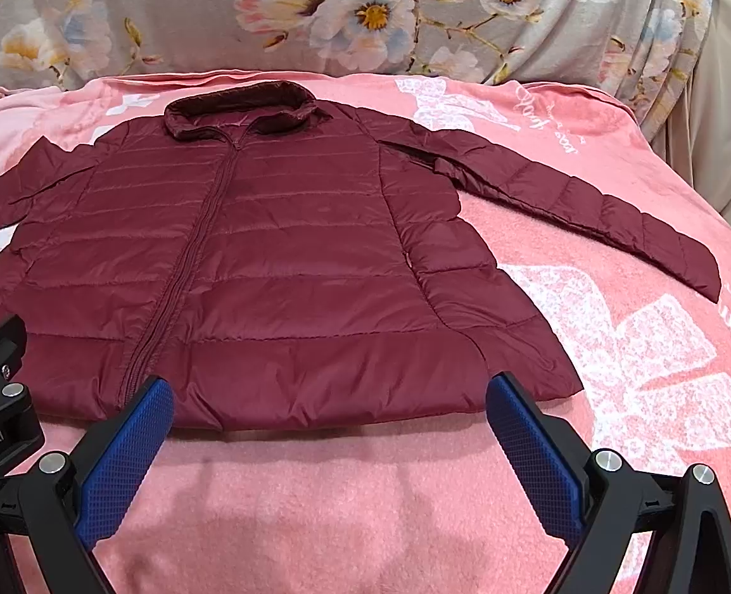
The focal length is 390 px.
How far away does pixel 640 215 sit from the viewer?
0.425m

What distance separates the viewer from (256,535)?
16.2 cm

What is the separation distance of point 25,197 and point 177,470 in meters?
0.450

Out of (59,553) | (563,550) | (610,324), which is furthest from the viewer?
(610,324)

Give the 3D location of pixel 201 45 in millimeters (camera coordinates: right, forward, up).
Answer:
(-308, 595, 484)

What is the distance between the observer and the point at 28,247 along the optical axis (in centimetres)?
28.3

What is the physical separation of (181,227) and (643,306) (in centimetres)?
44.0

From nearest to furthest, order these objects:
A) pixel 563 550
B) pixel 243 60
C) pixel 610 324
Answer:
1. pixel 563 550
2. pixel 610 324
3. pixel 243 60

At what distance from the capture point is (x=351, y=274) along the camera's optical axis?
284 millimetres

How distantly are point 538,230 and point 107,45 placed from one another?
0.835 m

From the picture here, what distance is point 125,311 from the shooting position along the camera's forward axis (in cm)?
22.5

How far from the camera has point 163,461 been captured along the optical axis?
18.3 centimetres

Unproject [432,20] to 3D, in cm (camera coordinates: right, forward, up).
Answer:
(15.0, 64.6, 55.6)

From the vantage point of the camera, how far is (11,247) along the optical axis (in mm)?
285

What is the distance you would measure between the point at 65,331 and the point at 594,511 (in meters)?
0.285

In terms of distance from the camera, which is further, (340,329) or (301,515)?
(340,329)

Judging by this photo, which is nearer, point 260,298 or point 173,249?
point 260,298

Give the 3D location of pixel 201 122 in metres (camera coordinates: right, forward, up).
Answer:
(-0.257, 0.538, 0.275)

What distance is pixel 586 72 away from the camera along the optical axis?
714 millimetres

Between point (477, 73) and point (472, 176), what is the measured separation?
49.8 cm

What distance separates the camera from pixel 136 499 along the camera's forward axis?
163mm

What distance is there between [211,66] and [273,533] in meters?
0.794

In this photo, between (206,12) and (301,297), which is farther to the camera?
(206,12)
